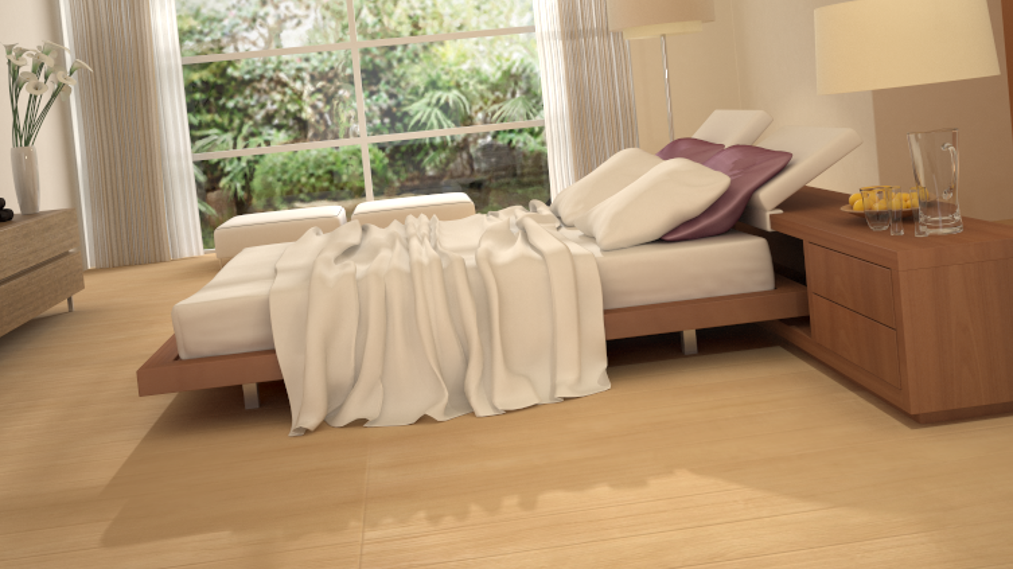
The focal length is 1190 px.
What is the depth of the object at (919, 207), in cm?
377.3
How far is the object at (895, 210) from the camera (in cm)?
385.6
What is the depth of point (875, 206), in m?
3.956
